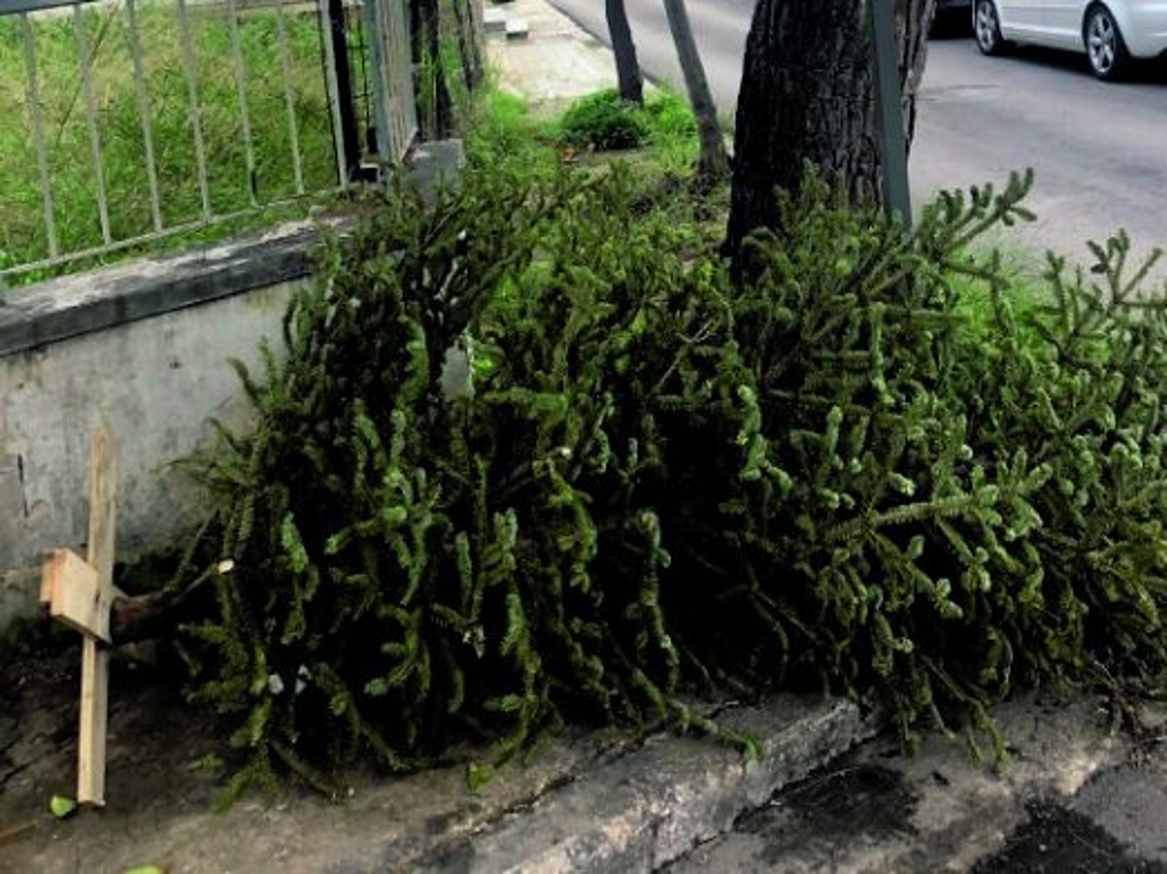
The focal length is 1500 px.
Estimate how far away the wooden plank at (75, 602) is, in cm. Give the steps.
Edge pixels: (52, 551), (109, 643)
True size ≈ 22.4 cm
Size in the image = √((109 - 52)² + (643 - 551)²) = 108 px
Distance = focal length × true size / size in the image = 1500 × 22.4 / 108 = 311.1 cm
